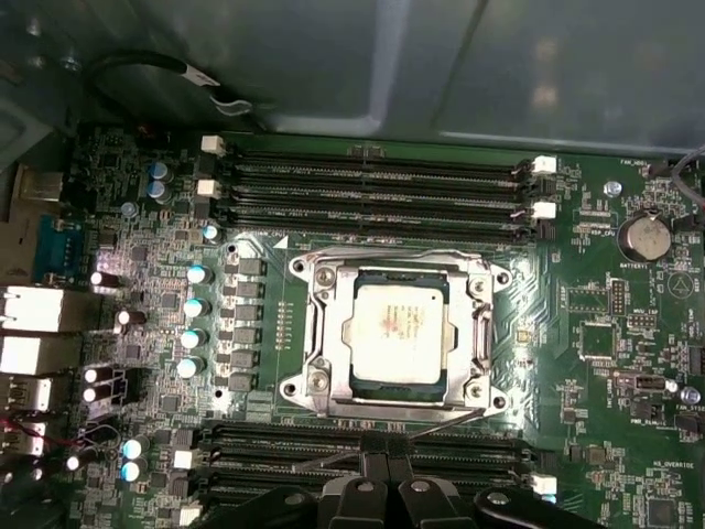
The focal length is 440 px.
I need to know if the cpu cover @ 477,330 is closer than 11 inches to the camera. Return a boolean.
True

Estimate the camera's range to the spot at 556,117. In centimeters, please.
Around 18.1 centimeters.

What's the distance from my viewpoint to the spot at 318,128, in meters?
0.208 meters, roughly.

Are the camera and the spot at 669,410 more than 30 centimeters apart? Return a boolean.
False

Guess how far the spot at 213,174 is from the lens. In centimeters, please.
That's 19.2 centimeters.

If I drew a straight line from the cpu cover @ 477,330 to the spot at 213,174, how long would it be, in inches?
About 5.3 inches.

